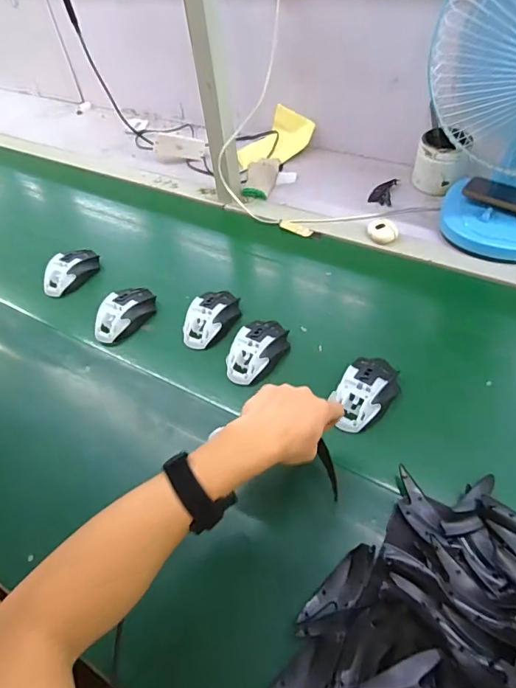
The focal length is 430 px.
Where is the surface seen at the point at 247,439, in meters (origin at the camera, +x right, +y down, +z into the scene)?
(-0.010, 0.085, 0.388)

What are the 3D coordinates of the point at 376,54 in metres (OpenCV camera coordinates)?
(0.236, -0.576, 0.871)

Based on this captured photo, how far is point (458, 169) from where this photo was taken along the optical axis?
2.636 ft

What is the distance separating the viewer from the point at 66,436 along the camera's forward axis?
58.1 centimetres

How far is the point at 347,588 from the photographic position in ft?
1.419

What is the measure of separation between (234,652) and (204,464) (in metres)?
0.212

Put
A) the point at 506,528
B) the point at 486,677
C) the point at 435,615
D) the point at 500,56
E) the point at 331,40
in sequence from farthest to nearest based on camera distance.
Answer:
the point at 331,40 → the point at 500,56 → the point at 506,528 → the point at 435,615 → the point at 486,677

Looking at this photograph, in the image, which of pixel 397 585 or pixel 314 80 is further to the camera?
pixel 314 80

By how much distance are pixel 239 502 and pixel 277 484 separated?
47mm

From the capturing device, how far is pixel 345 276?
76.2 cm

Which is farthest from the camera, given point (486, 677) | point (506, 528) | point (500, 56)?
point (500, 56)

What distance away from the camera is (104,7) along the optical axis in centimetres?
106.3

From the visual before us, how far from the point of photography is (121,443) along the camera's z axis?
22.55 inches

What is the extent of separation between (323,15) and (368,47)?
0.106 m

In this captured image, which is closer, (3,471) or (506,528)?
(506,528)

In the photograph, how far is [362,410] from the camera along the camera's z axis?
1.777 feet

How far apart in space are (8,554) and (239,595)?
27.0 centimetres

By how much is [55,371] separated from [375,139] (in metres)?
0.850

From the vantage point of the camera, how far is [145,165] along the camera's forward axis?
3.376ft

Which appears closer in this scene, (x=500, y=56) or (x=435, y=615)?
(x=435, y=615)

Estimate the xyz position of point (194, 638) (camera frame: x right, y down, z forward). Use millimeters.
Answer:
(-62, 288, 419)

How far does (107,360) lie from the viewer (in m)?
0.655

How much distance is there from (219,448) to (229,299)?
0.348 meters
